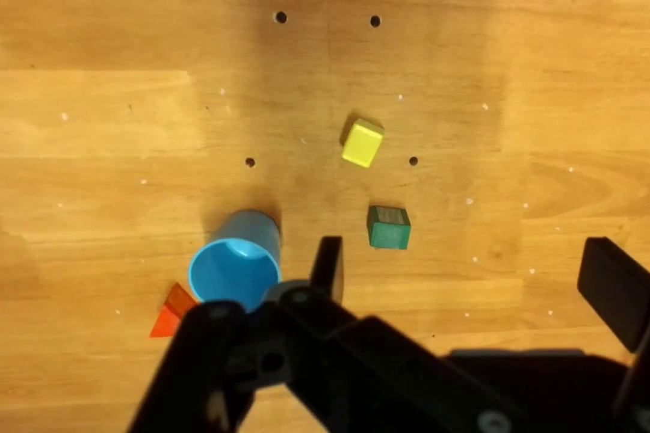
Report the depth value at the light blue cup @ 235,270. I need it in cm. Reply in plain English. The light blue cup @ 235,270 has a depth from the camera of 42.1 cm.
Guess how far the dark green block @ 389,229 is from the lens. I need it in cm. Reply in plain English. In this image, the depth of the dark green block @ 389,229 is roughly 40.8 cm.
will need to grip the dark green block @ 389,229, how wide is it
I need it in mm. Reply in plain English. The true width of the dark green block @ 389,229 is 40 mm.
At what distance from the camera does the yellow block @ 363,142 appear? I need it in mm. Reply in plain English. In camera coordinates, the yellow block @ 363,142 has a depth of 371 mm.
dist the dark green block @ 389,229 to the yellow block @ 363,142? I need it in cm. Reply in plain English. The yellow block @ 363,142 lies at a distance from the dark green block @ 389,229 of about 8.6 cm.
